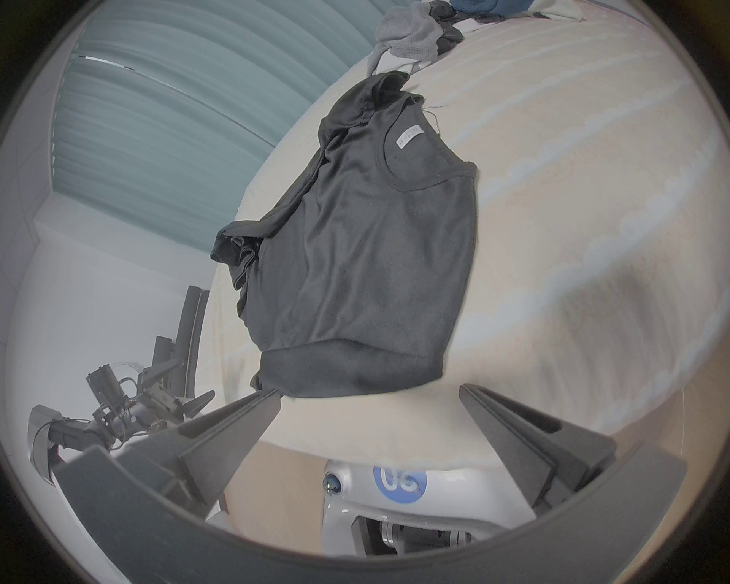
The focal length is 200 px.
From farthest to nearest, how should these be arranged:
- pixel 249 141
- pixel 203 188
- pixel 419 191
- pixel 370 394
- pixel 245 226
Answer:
pixel 203 188, pixel 249 141, pixel 245 226, pixel 419 191, pixel 370 394

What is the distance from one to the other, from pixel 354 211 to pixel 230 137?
68.01 inches

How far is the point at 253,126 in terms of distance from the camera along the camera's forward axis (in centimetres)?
105.2

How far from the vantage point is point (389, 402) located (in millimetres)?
119

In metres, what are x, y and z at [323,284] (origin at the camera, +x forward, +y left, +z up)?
(0.187, 0.039, 0.008)

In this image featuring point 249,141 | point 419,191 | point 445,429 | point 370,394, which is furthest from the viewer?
point 249,141

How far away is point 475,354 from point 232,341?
43.4 centimetres

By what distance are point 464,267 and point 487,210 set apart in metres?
0.046

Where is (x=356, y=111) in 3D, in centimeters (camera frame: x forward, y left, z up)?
(23.6, 1.2, 28.0)

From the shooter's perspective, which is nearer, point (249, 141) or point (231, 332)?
point (231, 332)

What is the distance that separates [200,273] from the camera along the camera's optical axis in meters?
1.964

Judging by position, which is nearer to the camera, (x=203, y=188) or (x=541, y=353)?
(x=541, y=353)

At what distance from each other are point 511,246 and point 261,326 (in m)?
0.289

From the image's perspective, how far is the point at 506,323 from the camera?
0.089 m

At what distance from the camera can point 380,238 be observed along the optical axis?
0.158 meters

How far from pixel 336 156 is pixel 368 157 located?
72mm

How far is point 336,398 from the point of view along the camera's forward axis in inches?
5.79

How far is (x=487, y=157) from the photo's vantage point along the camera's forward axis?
0.117 metres

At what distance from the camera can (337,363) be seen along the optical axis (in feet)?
0.465

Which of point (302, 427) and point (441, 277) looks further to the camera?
point (302, 427)

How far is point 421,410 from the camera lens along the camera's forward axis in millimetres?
105

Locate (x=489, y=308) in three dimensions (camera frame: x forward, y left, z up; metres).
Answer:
(0.097, -0.069, -0.008)

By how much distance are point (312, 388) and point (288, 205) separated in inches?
11.61
